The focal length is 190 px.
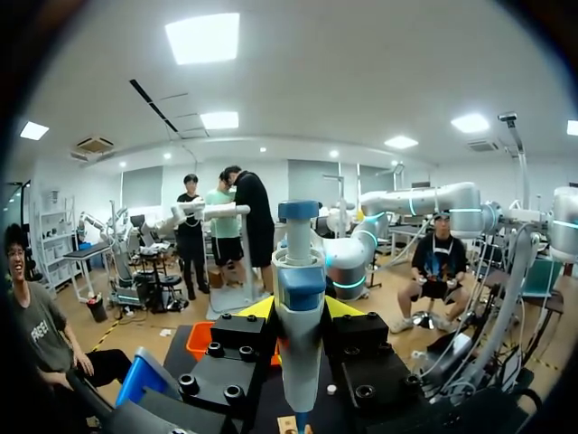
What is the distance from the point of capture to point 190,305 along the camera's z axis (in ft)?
6.825

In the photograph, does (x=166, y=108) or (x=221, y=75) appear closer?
(x=221, y=75)

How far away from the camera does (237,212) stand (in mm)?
1820

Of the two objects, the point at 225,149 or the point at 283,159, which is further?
the point at 283,159

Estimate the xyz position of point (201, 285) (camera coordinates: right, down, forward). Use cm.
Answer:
(-140.7, 87.3, 247.9)

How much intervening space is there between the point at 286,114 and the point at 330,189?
11.617 ft

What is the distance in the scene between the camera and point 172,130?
2534 millimetres

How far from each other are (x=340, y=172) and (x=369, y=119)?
323.7 centimetres

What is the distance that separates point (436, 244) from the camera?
1.396 meters

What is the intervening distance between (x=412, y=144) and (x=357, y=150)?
4.609 feet

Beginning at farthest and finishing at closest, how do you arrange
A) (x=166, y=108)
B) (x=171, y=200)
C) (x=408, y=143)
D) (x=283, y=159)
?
1. (x=283, y=159)
2. (x=171, y=200)
3. (x=408, y=143)
4. (x=166, y=108)

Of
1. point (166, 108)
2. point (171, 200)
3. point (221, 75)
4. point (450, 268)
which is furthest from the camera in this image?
point (171, 200)

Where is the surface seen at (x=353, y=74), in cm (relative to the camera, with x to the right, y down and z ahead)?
(60.7, -163.8, 153.1)

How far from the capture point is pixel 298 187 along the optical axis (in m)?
5.683

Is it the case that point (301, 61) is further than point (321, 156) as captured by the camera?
No

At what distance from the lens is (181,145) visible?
10.105 feet

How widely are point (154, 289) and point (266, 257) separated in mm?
1752

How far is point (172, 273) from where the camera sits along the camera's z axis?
3020 mm

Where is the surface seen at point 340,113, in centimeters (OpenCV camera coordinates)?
(68.3, -176.8, 259.1)

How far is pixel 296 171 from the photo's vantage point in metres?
5.613

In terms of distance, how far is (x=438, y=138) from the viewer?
9.726 feet

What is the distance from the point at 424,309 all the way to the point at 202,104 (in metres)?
3.939

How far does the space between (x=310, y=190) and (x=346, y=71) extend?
4319 mm
